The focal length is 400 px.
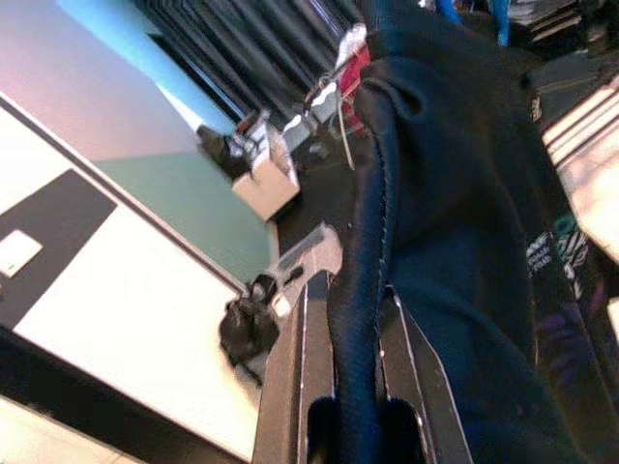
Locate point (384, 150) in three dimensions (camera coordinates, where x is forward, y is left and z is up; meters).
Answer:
(0.091, -0.017, 0.019)

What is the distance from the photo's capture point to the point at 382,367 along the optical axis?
0.231 feet

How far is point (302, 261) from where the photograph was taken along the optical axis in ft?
4.684

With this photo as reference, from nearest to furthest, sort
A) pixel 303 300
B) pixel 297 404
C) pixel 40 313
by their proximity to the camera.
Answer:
pixel 297 404 → pixel 303 300 → pixel 40 313

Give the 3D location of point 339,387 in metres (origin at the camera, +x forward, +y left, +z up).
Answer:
(0.068, -0.005, -0.027)

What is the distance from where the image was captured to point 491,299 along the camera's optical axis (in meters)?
0.119

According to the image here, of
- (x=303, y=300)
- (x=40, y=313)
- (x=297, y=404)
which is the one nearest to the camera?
(x=297, y=404)

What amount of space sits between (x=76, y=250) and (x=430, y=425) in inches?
48.52

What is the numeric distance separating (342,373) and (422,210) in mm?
58

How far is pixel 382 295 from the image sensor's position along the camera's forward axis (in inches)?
3.24

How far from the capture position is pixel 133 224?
1378mm

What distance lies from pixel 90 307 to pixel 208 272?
57.0 cm

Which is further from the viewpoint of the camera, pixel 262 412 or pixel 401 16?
pixel 401 16

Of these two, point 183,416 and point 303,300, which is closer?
point 303,300

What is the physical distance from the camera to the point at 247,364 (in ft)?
4.075

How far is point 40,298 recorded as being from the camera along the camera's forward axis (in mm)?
917

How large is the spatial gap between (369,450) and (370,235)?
4.0 centimetres

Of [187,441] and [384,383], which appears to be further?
[187,441]

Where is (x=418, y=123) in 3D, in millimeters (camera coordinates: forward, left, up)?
(102, -28, 28)

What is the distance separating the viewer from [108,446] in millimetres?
958

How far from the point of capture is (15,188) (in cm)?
107.8

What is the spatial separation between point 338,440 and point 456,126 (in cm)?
8.9

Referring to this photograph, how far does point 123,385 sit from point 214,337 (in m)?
0.398
